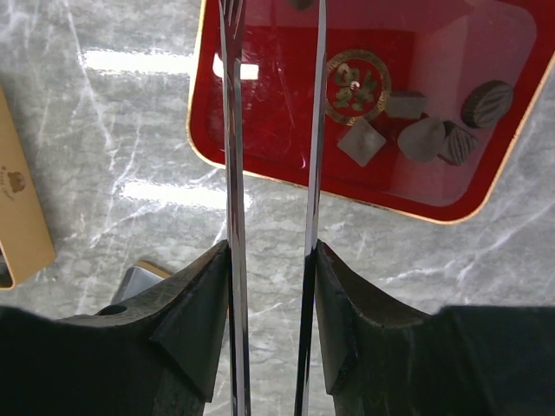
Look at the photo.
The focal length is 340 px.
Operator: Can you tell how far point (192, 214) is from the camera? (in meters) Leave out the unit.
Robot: 0.317
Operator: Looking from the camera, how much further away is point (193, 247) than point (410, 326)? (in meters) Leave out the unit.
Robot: 0.288
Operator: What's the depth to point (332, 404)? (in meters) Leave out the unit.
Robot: 0.092
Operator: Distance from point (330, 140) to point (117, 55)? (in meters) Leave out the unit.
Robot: 0.187
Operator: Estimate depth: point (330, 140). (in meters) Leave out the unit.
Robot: 0.276
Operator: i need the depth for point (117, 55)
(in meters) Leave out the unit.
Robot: 0.275
